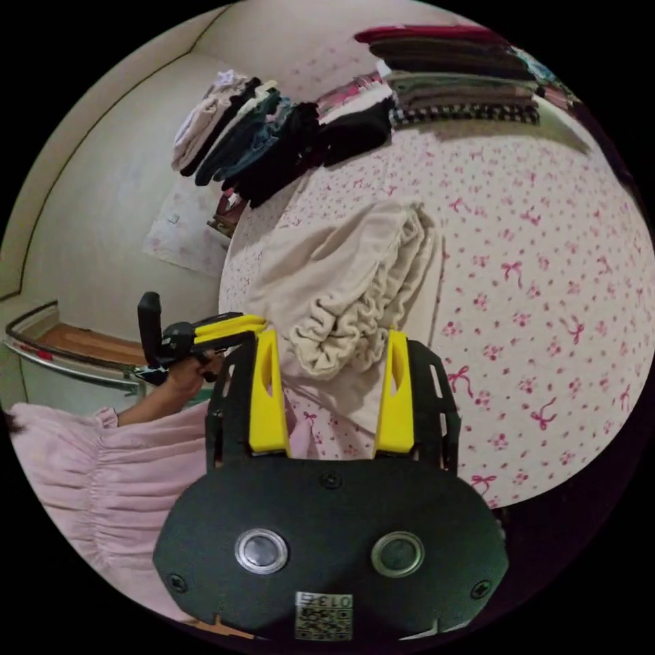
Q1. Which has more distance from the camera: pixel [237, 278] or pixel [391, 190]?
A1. pixel [237, 278]

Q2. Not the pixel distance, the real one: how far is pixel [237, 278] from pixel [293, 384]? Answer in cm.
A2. 55.6

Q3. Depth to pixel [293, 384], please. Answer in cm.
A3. 37.4

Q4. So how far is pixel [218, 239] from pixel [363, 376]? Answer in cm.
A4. 263.1

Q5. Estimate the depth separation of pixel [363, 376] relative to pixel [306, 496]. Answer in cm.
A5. 24.8

